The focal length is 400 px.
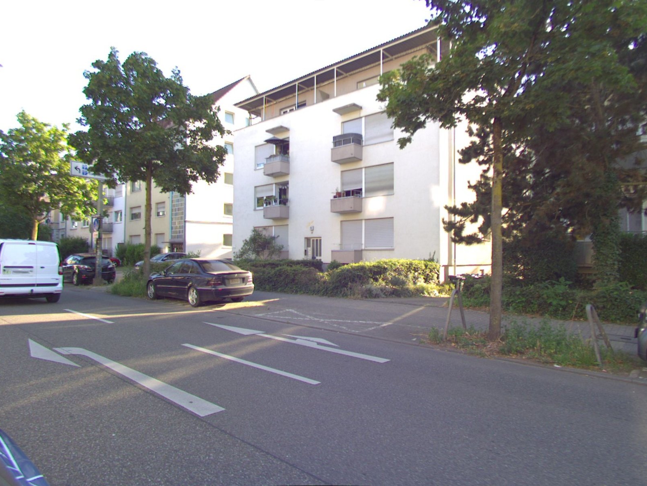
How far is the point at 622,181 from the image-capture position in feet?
34.7

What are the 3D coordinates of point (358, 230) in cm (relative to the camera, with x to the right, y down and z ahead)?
(194, -66, 2250)

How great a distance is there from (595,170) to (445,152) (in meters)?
12.6

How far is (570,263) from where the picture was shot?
44.0 ft

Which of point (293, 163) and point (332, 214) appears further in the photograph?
point (293, 163)

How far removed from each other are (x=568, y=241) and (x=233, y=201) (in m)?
30.0

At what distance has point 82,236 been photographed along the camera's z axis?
1958 inches

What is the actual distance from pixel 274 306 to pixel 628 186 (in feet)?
33.8

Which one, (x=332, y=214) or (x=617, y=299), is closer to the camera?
(x=617, y=299)

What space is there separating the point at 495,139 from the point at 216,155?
36.5ft

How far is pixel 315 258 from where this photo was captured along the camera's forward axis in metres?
24.7

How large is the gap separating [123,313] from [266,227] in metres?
17.9

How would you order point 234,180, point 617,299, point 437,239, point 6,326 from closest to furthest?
point 6,326, point 617,299, point 437,239, point 234,180

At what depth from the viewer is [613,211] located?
1032 centimetres

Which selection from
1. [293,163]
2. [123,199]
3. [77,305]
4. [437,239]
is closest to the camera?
[77,305]

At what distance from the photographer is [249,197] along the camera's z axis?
94.7 ft

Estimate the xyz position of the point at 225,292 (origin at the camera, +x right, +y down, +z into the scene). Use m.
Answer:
(-2.81, 1.39, 11.57)

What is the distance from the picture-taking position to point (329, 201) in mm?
23826

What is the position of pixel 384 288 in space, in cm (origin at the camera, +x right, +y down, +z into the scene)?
(219, 157, 1454)

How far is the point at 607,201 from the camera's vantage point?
9266mm

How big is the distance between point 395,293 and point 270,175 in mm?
14679

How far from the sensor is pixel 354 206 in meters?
21.7

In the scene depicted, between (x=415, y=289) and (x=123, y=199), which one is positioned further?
(x=123, y=199)
